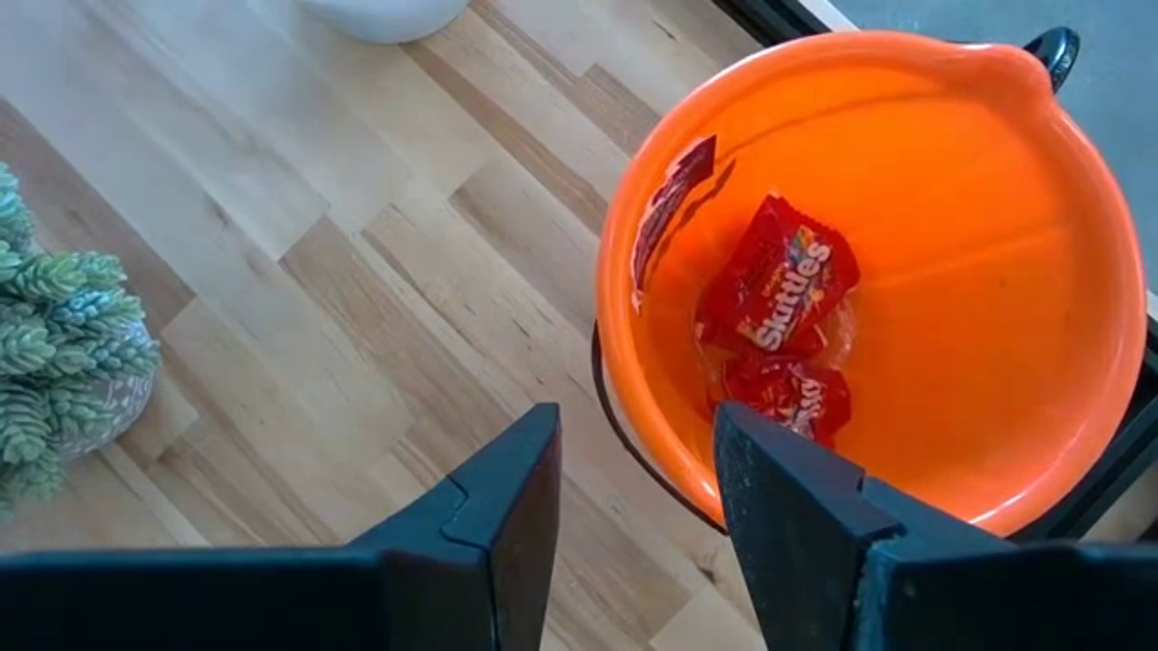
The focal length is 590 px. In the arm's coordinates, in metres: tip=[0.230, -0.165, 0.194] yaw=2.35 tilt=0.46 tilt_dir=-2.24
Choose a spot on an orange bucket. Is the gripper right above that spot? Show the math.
Orange bucket: at (1014, 234)
Where the gripper would land: (639, 408)
Error right in the image: about 0.135 m
Error up in the image: about 0.062 m
Image right, in the arm's axes = (cos(yaw), sin(yaw)) = (cos(2.35), sin(2.35)) = (-0.703, 0.711)
Image up, in the arm's axes = (-sin(yaw), cos(yaw)) = (-0.711, -0.703)
Move = error right * image right + error up * image up = 0.135 * (-0.703, 0.711) + 0.062 * (-0.711, -0.703) = (-0.139, 0.052) m
New position = tip + move = (0.230, -0.165) + (-0.139, 0.052) = (0.091, -0.113) m
Length of the move = sqrt((-0.139)^2 + 0.052^2) = 0.148 m
Lined up (within 0.02 m)? 0.148 >= 0.02, so no
